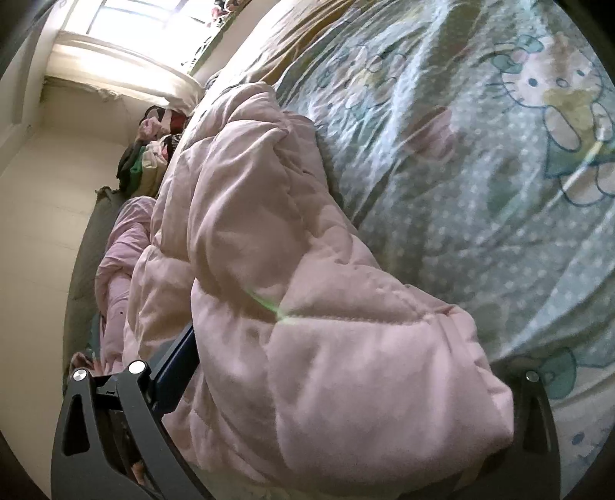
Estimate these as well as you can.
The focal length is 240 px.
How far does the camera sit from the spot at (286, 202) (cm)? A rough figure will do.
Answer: 10
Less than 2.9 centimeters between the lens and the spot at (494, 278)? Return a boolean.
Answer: False
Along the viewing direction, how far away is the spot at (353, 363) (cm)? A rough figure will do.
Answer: 6
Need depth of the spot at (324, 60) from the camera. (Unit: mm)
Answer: 185
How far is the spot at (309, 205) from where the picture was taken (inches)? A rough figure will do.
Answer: 4
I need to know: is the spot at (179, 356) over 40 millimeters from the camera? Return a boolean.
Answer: True
